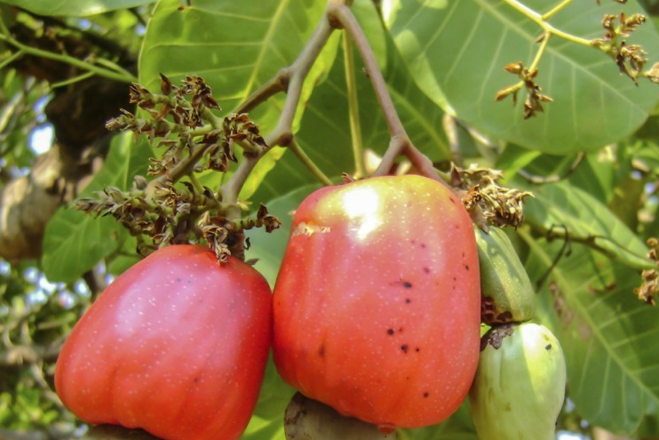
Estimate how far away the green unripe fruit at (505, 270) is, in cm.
25.9
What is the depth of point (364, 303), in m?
0.23
